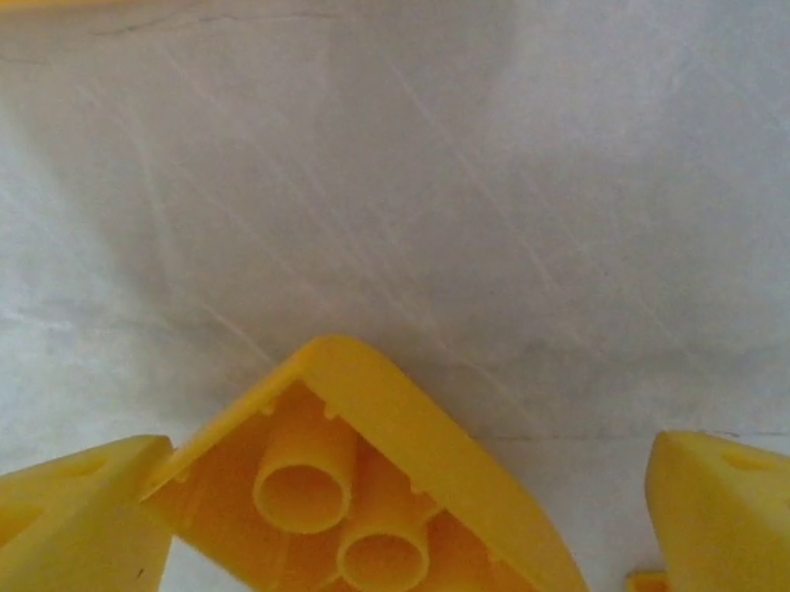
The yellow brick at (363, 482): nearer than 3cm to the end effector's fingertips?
yes
